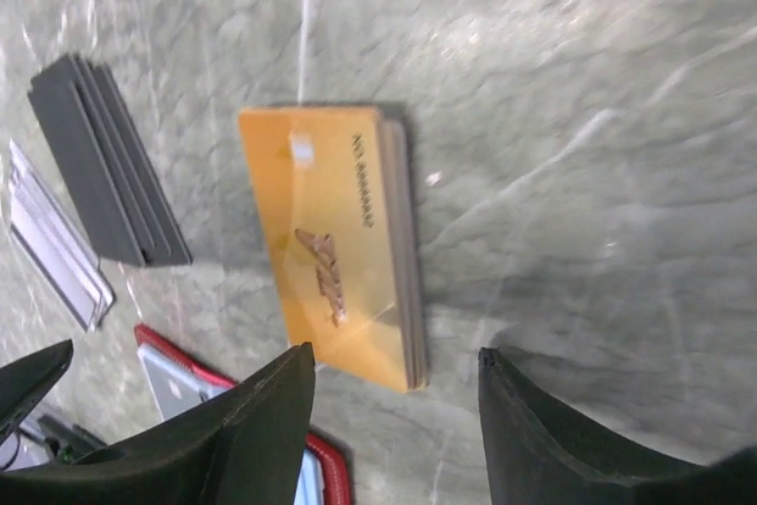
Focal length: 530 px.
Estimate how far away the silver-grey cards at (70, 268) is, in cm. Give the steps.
Actual span ≈ 10.4 cm
Endpoints: (10, 182), (104, 315)
Span in pixels = √((104 - 10)² + (315 - 182)²) = 163 px
Depth = focal length · actual span / span in pixels = 530 · 10.4 / 163 = 33.8 cm
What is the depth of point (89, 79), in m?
0.21
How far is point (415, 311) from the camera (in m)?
0.16
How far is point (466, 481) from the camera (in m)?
0.18
